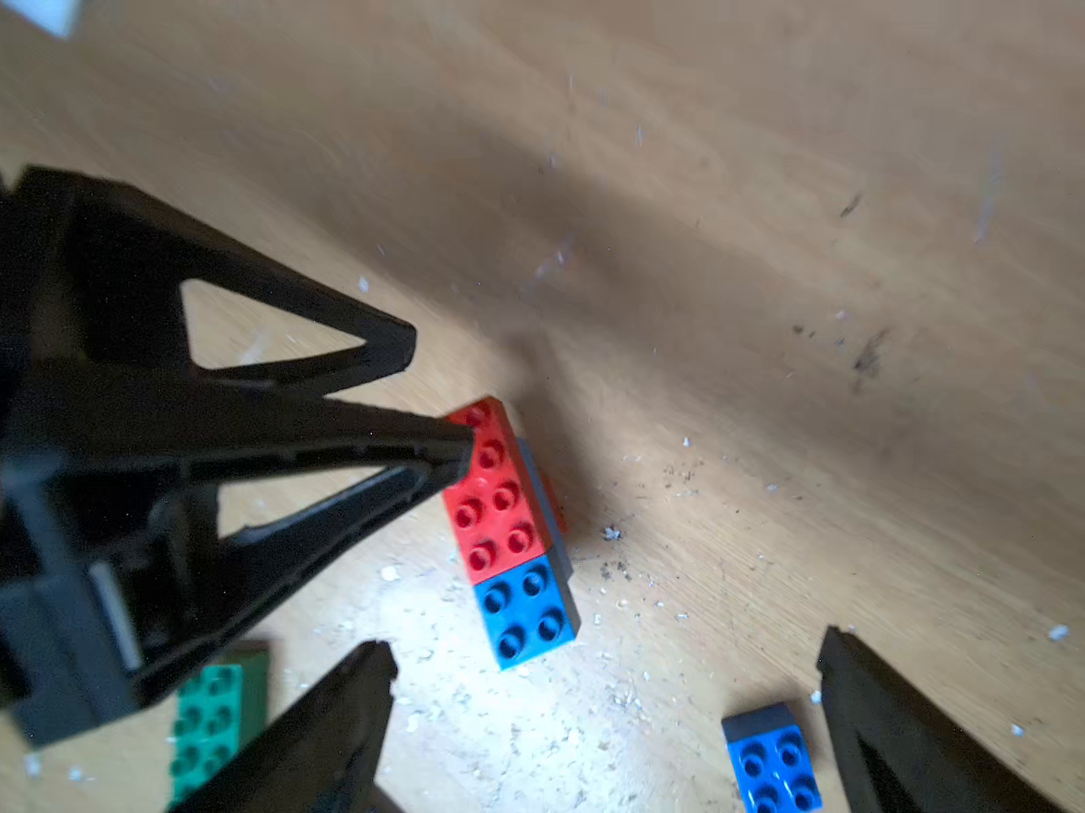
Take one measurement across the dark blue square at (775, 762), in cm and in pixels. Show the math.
Physical span ≈ 3.1 cm
Opposite edges: (735, 774), (808, 754)
Span in the image = sqrt((808 - 735)^2 + (774 - 754)^2) = 76 px
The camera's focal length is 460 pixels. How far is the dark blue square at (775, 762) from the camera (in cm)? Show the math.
Depth = focal length * physical span / span in the image = 460 * 3.1 / 76 = 18.8 cm
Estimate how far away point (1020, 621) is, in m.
0.205
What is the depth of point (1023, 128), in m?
0.235
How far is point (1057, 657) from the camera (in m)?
0.202
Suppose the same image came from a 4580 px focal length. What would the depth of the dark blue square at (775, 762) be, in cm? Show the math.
Depth = focal length * physical span / span in the image = 4580 * 3.1 / 76 = 186.8 cm
